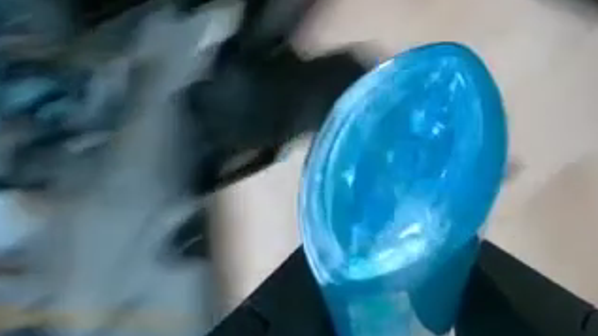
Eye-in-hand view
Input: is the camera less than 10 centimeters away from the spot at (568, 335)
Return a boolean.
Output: true
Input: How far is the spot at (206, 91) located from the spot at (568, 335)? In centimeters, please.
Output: approx. 14.0 centimeters
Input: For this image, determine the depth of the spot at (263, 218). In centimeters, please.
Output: approx. 51.5 centimeters
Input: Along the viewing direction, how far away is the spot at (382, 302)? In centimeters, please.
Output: approx. 7.9 centimeters
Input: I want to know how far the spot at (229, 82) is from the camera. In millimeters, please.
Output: approx. 181 millimeters
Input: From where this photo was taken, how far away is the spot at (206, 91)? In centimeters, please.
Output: approx. 18.7 centimeters
